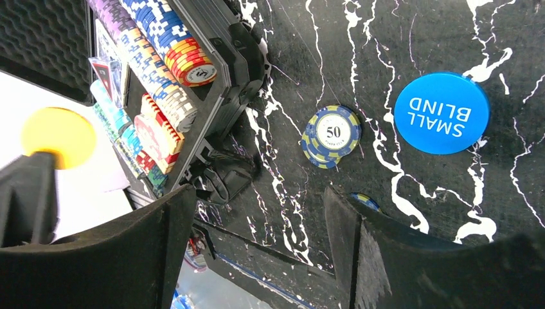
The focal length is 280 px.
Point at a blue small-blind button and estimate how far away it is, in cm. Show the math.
Location: (441, 109)
Edge pixels: (441, 72), (441, 154)
Span in pixels = 154 − 72 = 82 px
Real span ≈ 4.9 cm
Depth = focal length × real span ÷ span in pixels = 280 × 4.9 ÷ 82 = 16.7 cm
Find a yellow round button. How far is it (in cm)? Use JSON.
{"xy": [57, 133], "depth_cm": 21.3}
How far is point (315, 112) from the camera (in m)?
0.231
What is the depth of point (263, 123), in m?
0.281
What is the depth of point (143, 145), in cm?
34.1
